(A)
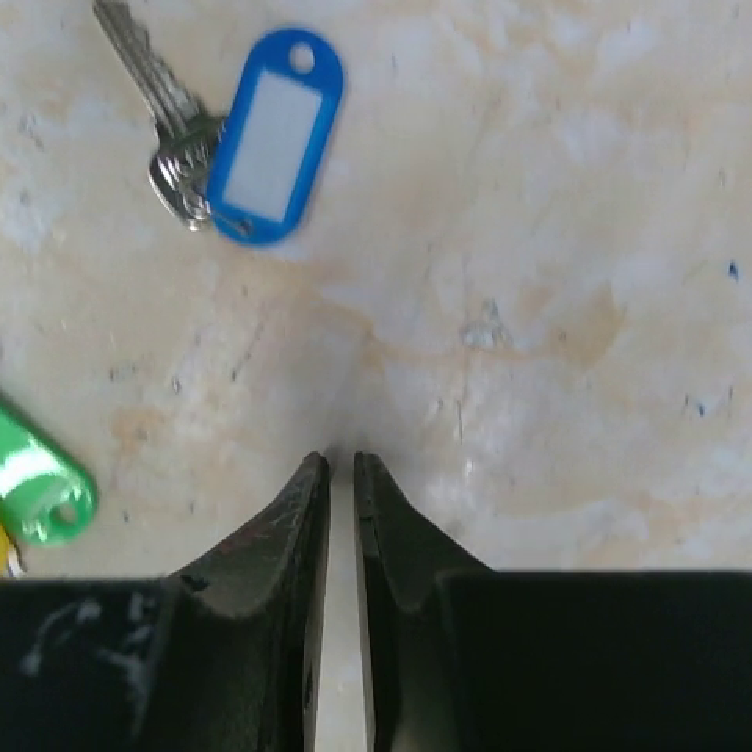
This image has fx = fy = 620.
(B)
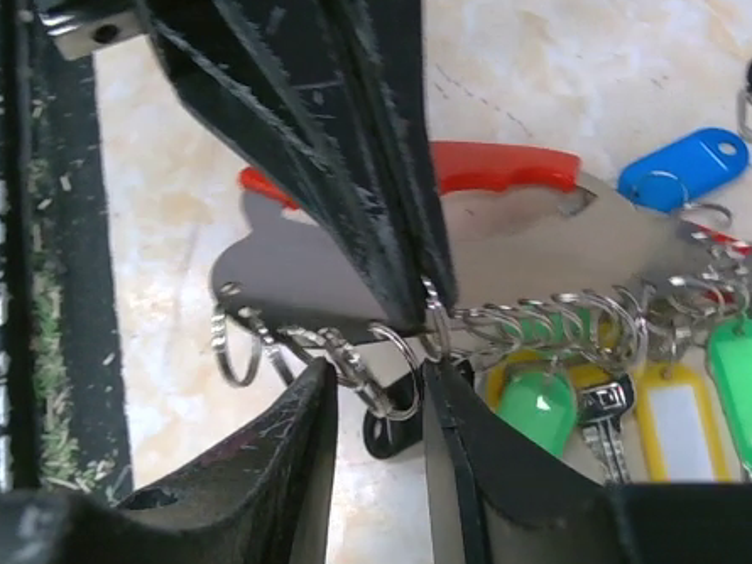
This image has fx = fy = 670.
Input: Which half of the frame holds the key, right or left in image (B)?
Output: right
